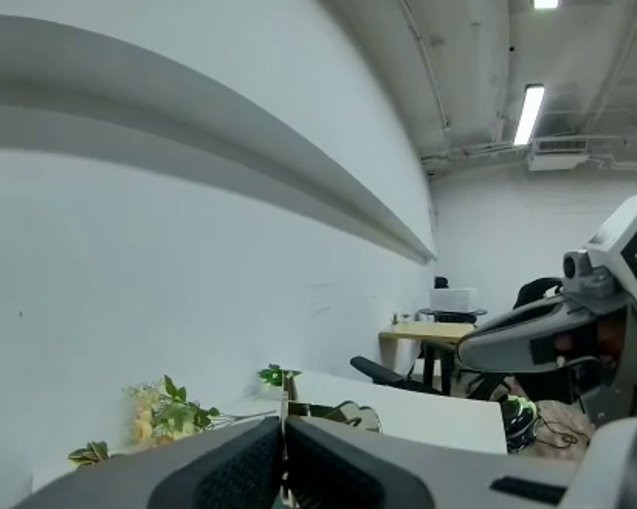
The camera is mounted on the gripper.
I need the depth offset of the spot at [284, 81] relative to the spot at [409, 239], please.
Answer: Close to -169.7 cm.
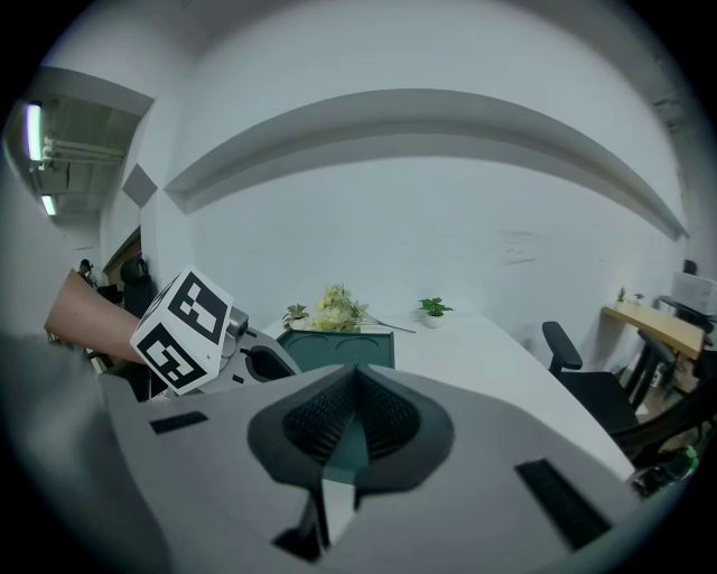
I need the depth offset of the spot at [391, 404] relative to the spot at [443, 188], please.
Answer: Close to -42.3 cm.
